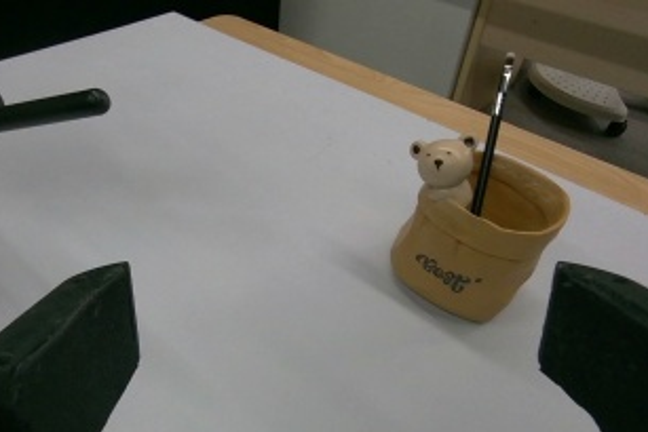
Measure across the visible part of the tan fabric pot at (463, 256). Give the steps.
Real size ≈ 9.6 cm
Edges: (431, 299), (521, 164)
Size in pixels = √((521 - 431)² + (299 - 164)²) = 162 px
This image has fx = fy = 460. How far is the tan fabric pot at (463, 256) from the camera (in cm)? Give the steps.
Depth = focal length × real size / size in pixels = 460 × 9.6 / 162 = 27.3 cm
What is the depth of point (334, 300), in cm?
28.7
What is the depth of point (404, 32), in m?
1.491
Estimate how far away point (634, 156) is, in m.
1.566
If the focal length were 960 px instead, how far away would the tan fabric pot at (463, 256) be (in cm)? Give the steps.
Depth = focal length × real size / size in pixels = 960 × 9.6 / 162 = 56.9 cm
